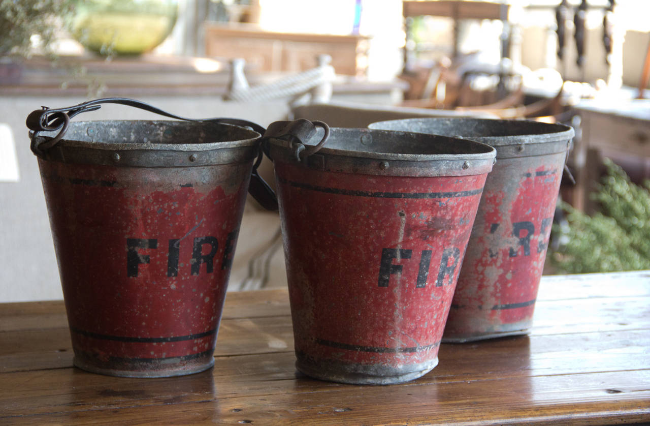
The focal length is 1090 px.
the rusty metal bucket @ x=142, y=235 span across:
0.22 metres.
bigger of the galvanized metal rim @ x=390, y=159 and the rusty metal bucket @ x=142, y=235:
The rusty metal bucket.
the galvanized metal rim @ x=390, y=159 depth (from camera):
1.26 metres.
